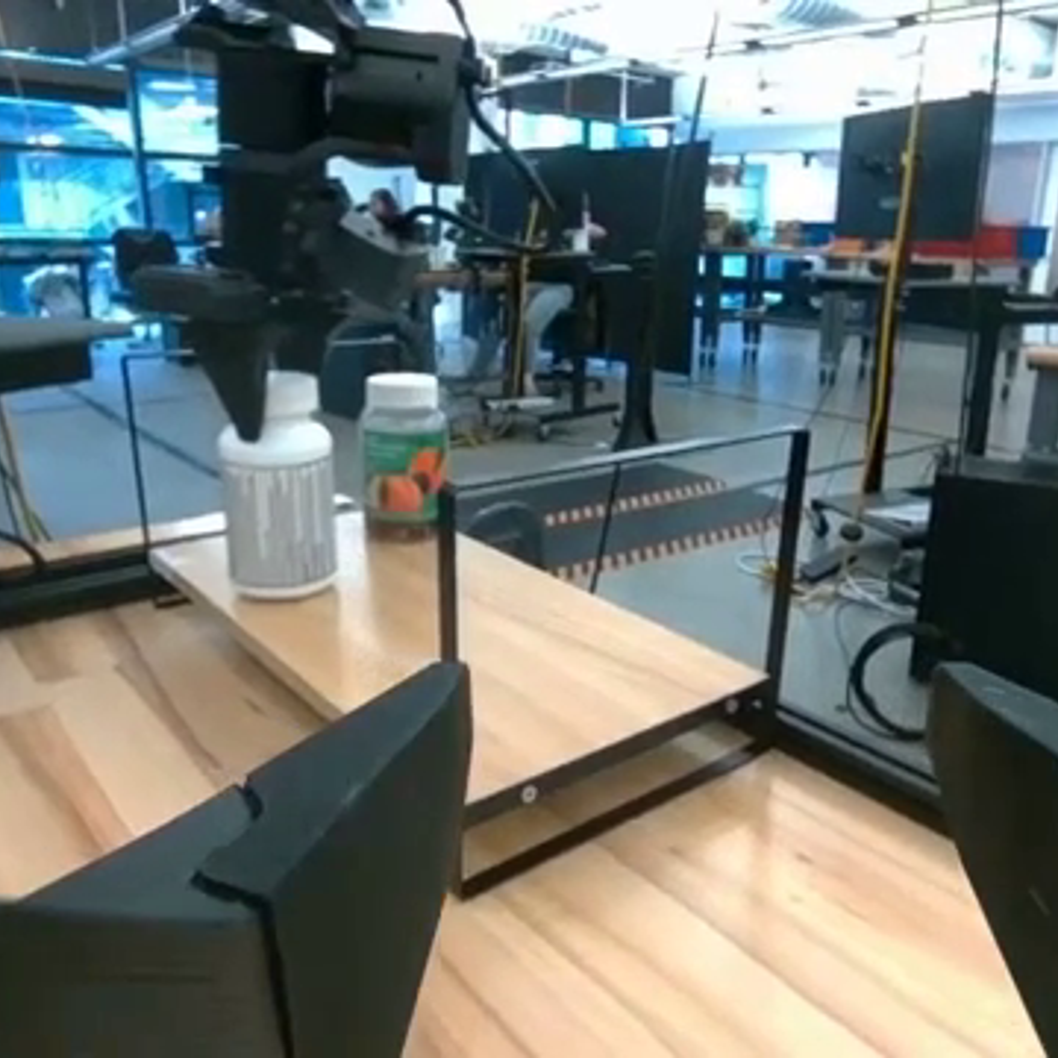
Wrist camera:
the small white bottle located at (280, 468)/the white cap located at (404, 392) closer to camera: small white bottle
